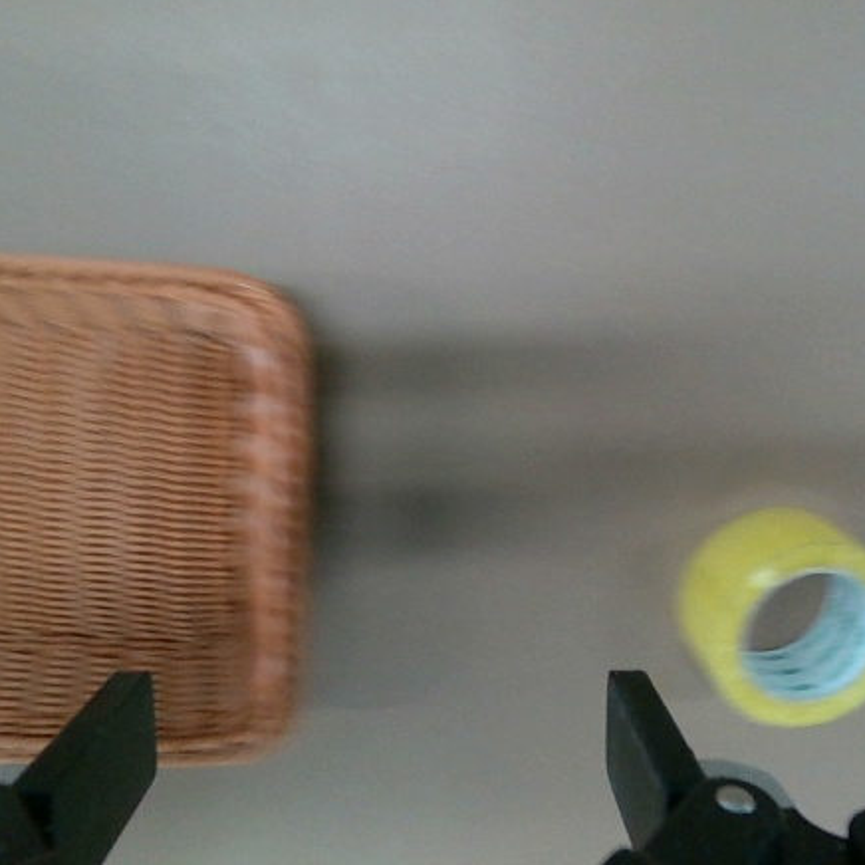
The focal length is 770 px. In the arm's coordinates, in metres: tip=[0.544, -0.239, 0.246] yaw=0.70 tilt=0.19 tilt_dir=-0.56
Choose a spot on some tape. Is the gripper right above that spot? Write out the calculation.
Tape: pixel (810, 681)
Where the gripper would land: (381, 394)
Error right in the image: about 0.225 m
Error up in the image: about -0.160 m
Image right, in the arm's axes = (cos(yaw), sin(yaw)) = (cos(0.70), sin(0.70)) = (0.765, 0.644)
Image up, in the arm's axes = (-sin(yaw), cos(yaw)) = (-0.644, 0.765)
Move = error right * image right + error up * image up = 0.225 * (0.765, 0.644) + (-0.160) * (-0.644, 0.765) = (0.275, 0.022) m
Target = tip + move = (0.544, -0.239) + (0.275, 0.022) = (0.819, -0.217) m
Length of the move = sqrt(0.275^2 + 0.022^2) = 0.276 m
Lined up (within 0.02 m)? 0.276 >= 0.02, so no
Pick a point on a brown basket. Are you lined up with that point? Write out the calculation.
Brown basket: pixel (52, 453)
Where the gripper would land: (381, 394)
Error right in the image: about -0.168 m
Error up in the image: about -0.024 m
Image right, in the arm's axes = (cos(yaw), sin(yaw)) = (cos(0.70), sin(0.70)) = (0.765, 0.644)
Image up, in the arm's axes = (-sin(yaw), cos(yaw)) = (-0.644, 0.765)
Move = error right * image right + error up * image up = -0.168 * (0.765, 0.644) + (-0.024) * (-0.644, 0.765) = (-0.113, -0.127) m
Target = tip + move = (0.544, -0.239) + (-0.113, -0.127) = (0.431, -0.366) m
Length of the move = sqrt((-0.113)^2 + (-0.127)^2) = 0.170 m
Lined up (within 0.02 m)? 0.170 >= 0.02, so no
